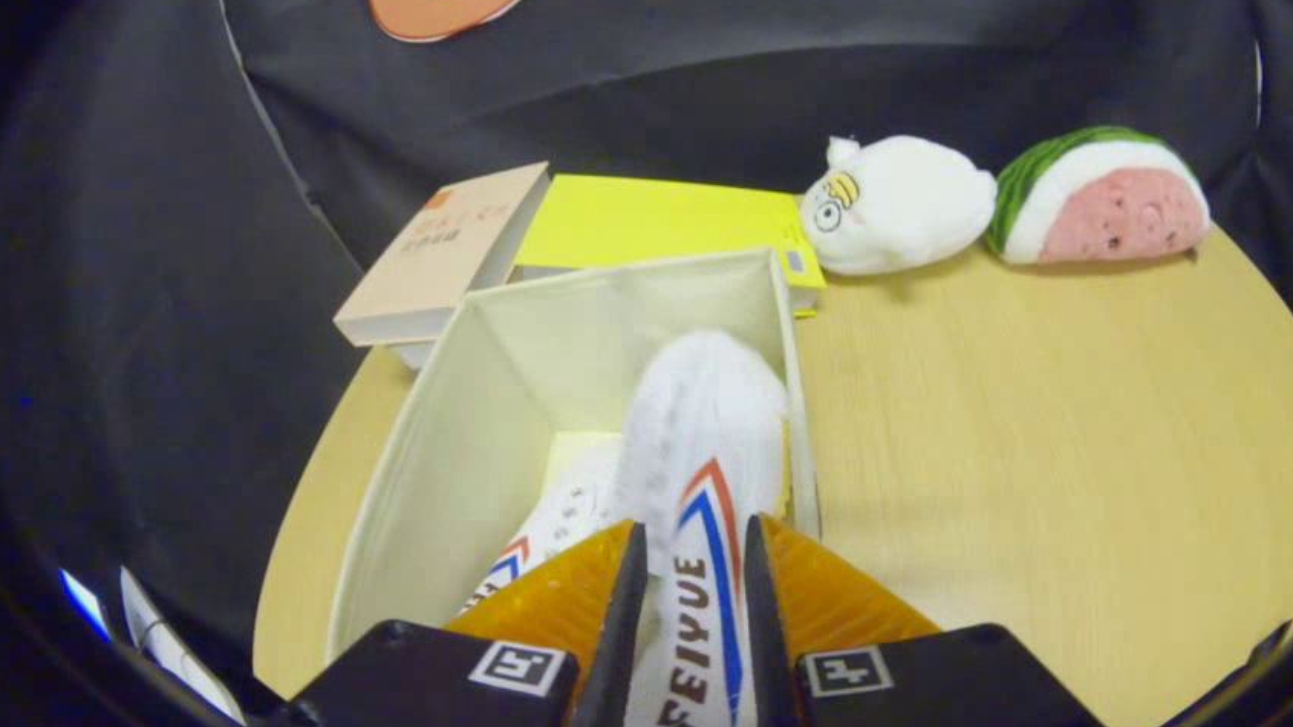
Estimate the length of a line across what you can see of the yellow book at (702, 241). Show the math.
Actual size ≈ 26.1 cm
Opposite edges: (533, 219), (814, 256)
Size in pixels = √((814 − 533)² + (256 − 219)²) = 283 px
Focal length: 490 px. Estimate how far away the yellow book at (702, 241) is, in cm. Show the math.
Depth = focal length × actual size ÷ size in pixels = 490 × 26.1 ÷ 283 = 45.2 cm
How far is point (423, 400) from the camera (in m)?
0.215
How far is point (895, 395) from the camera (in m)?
0.348
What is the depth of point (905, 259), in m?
0.401
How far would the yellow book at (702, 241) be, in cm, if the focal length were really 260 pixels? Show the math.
Depth = focal length × actual size ÷ size in pixels = 260 × 26.1 ÷ 283 = 24.0 cm
